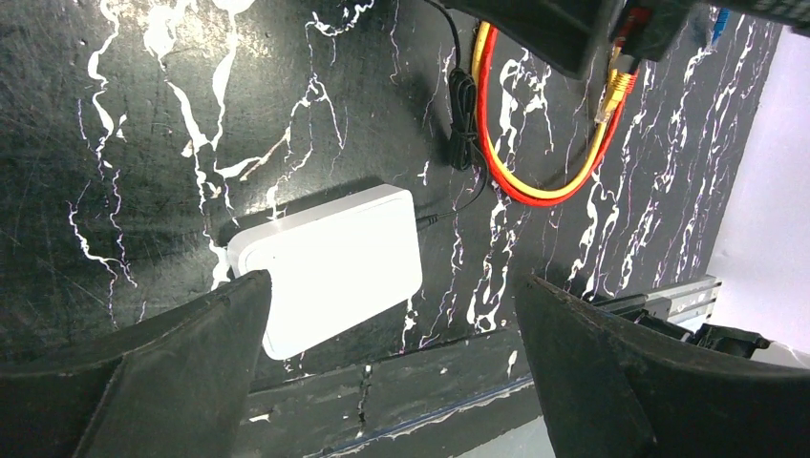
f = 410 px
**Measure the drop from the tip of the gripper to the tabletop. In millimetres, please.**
I'd estimate 98 mm.

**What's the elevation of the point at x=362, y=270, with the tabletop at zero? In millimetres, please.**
It's 23 mm up.

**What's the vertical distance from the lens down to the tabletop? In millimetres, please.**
The camera is at 211 mm.

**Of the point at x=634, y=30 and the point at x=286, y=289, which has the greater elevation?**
It's the point at x=634, y=30.

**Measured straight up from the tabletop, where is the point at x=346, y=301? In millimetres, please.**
Its height is 23 mm.

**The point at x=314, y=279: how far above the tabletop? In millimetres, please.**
Its height is 23 mm.

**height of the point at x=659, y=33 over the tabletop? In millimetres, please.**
It's 134 mm up.

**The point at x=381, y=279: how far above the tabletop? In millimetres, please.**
Its height is 23 mm.

